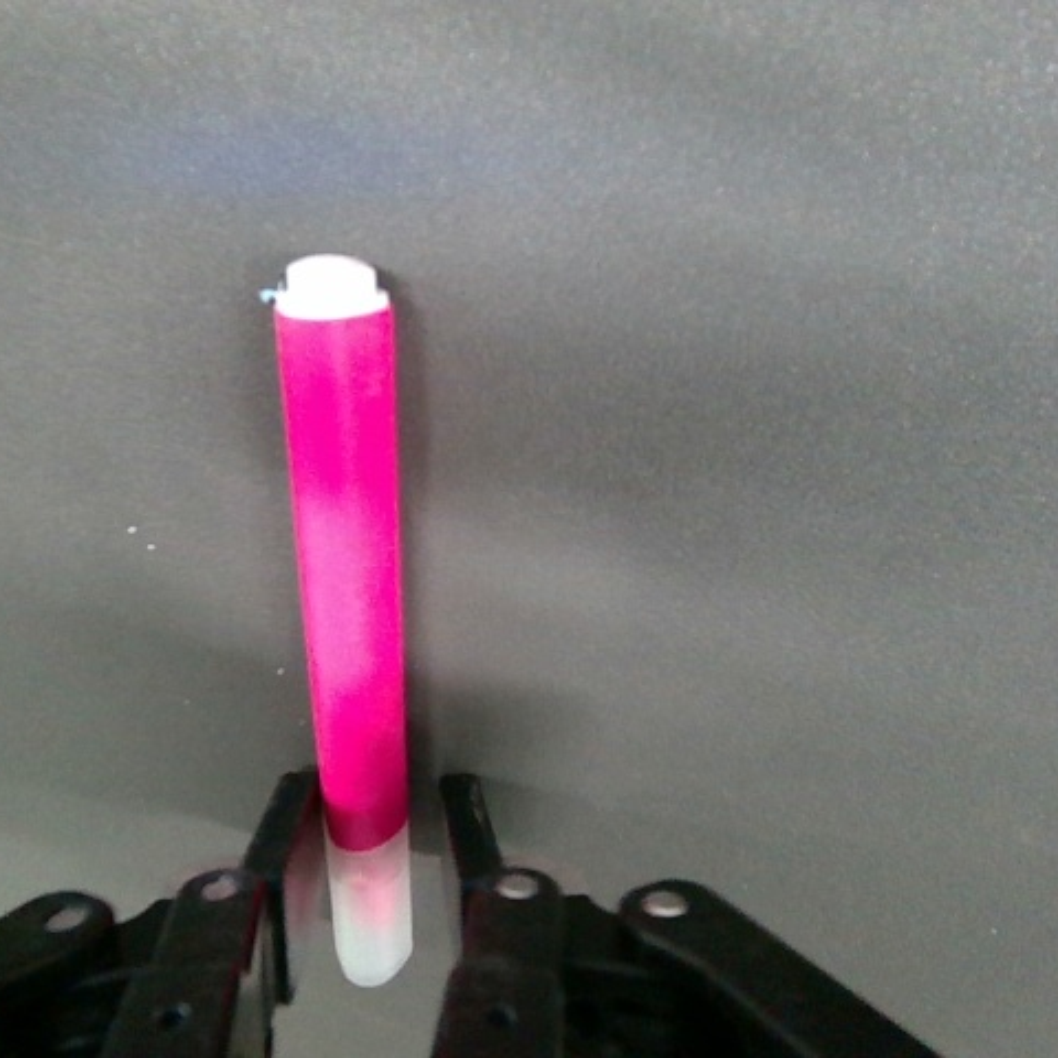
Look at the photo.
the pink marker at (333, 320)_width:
1.4 cm
